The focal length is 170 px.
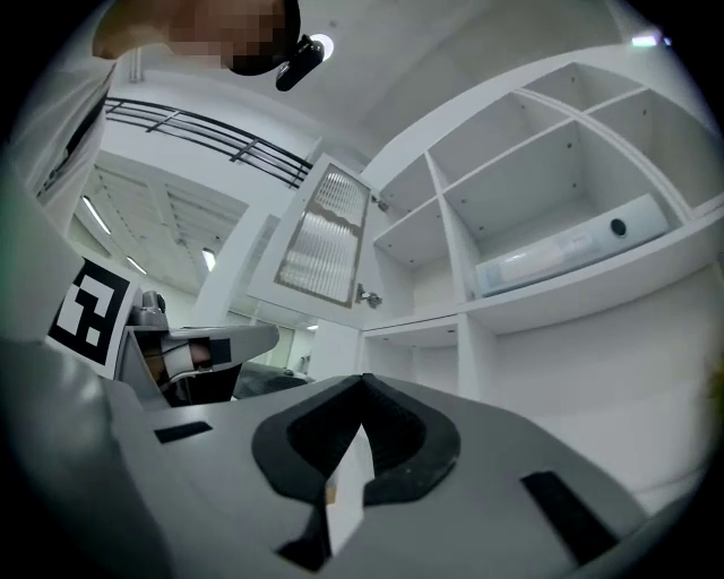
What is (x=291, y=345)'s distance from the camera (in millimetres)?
5817

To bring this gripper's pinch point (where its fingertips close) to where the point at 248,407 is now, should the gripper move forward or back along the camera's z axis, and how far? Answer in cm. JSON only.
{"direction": "back", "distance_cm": 5.1}

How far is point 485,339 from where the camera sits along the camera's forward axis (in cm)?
29.1

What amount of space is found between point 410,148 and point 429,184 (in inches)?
37.32

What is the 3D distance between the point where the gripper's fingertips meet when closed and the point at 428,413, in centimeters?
5.8

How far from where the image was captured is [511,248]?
392mm

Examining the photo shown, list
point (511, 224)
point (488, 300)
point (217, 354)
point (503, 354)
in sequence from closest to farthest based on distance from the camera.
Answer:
point (217, 354) → point (488, 300) → point (503, 354) → point (511, 224)

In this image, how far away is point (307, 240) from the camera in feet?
1.41

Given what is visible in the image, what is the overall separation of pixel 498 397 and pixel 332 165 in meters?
0.90

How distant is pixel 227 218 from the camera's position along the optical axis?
183.0 cm

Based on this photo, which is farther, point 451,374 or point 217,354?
point 451,374

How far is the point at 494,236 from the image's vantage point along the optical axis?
44.5 centimetres

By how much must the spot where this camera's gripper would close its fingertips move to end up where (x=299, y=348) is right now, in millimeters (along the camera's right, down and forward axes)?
(-2271, 2067, 5668)

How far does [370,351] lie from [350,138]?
402.1cm

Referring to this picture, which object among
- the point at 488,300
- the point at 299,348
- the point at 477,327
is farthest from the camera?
the point at 299,348

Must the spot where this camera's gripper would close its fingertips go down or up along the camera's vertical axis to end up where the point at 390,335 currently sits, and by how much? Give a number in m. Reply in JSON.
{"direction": "down", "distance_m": 0.052}

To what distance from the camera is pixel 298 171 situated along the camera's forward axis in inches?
81.58

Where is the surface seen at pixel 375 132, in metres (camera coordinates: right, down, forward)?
(0.261, -3.308, 2.842)

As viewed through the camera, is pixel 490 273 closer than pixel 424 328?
Yes

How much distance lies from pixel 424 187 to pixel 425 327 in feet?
2.08

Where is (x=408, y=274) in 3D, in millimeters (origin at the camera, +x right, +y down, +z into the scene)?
(185, -63, 667)

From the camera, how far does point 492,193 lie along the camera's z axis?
1.109ft

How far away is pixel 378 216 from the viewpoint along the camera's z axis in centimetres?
64.8

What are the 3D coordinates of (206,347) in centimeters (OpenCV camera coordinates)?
(-10.7, 4.0, 9.0)

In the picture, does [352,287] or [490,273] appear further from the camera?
[352,287]

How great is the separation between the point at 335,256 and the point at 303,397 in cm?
42.7

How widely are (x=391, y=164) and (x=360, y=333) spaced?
160.9 cm
